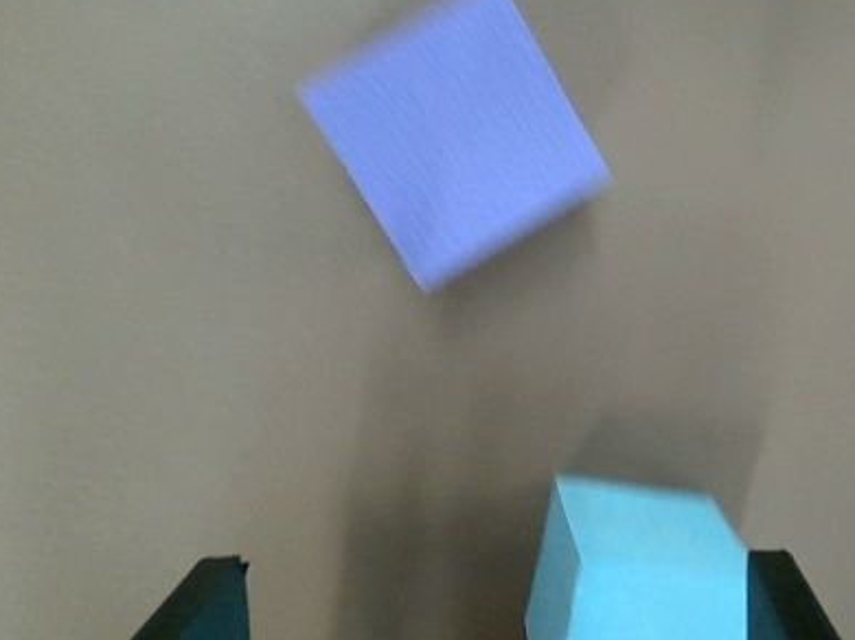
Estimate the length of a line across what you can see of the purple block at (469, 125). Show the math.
Actual span ~ 6.1 cm
Edges: (360, 191), (553, 75)
Span in the image = sqrt((553 - 360)**2 + (191 - 75)**2) = 225 px
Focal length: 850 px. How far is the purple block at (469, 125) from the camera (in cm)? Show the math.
Distance = focal length * actual span / span in the image = 850 * 6.1 / 225 = 23.0 cm
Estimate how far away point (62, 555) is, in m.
0.288
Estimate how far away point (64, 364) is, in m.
0.278
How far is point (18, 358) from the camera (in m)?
0.276
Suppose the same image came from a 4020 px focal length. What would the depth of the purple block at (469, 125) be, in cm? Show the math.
Distance = focal length * actual span / span in the image = 4020 * 6.1 / 225 = 109.0 cm
